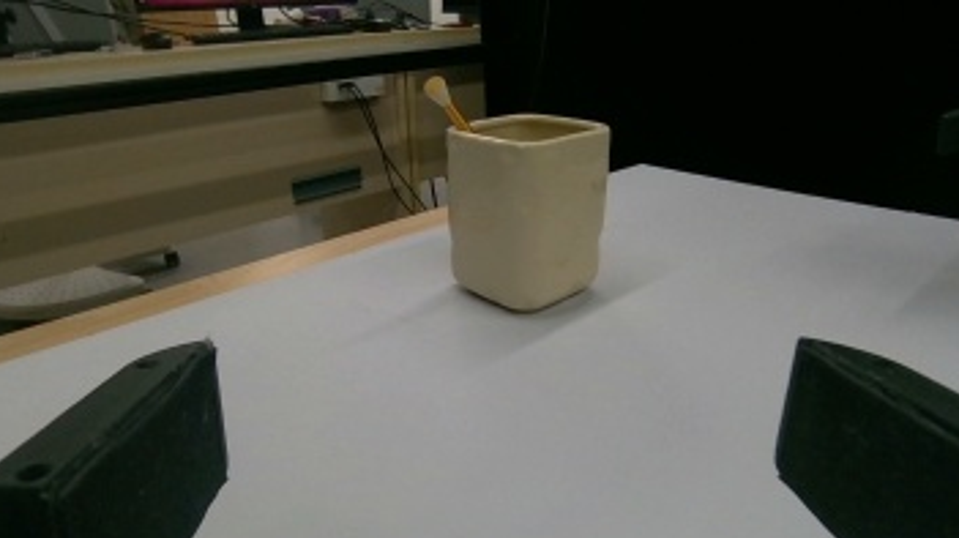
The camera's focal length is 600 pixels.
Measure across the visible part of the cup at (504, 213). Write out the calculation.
Actual span: about 9.6 cm
Edges: (449, 213), (602, 213)
Apparent span = 602 - 449 = 153 px
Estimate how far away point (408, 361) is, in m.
0.336
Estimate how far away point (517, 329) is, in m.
0.364
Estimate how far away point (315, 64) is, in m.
1.261
